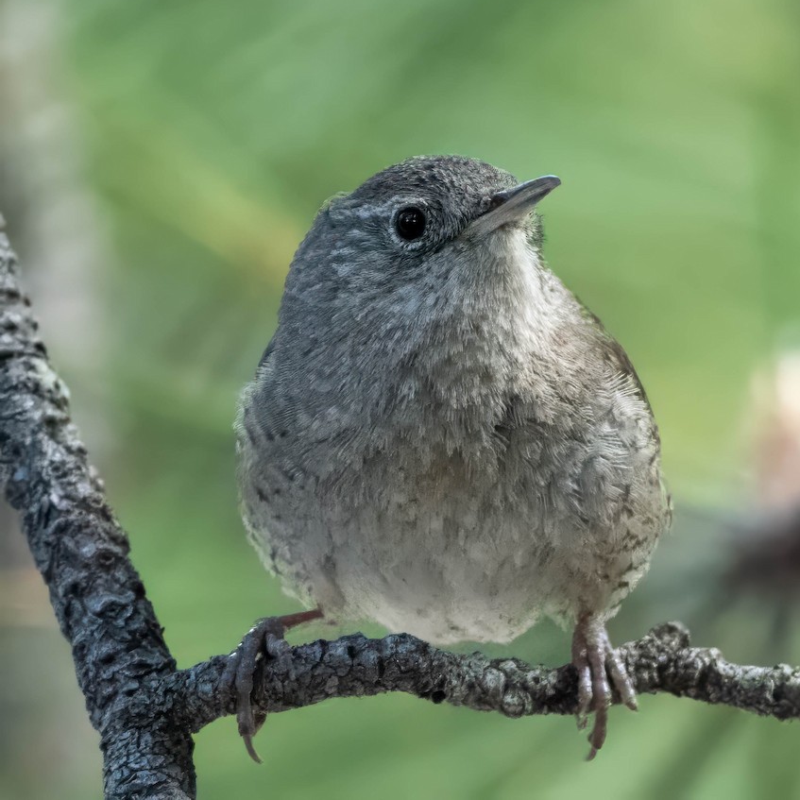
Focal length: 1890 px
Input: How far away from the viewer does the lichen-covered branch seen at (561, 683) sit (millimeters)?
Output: 255
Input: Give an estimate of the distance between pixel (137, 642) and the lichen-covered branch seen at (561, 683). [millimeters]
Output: 57
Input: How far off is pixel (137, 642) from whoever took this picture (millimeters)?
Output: 251
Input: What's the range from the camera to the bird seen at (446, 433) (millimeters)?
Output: 265
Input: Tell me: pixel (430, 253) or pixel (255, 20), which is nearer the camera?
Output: pixel (430, 253)
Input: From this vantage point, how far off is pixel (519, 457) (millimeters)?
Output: 267
